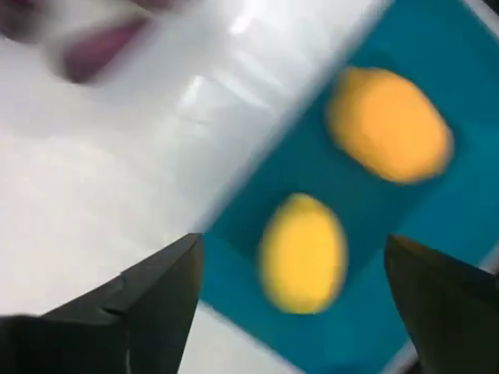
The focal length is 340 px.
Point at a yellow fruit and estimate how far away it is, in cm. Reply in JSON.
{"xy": [303, 243], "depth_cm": 18.3}
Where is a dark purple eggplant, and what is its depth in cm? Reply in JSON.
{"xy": [90, 53], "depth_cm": 18.3}
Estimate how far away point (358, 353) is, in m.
0.195
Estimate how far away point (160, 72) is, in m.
0.204
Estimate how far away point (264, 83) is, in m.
0.209
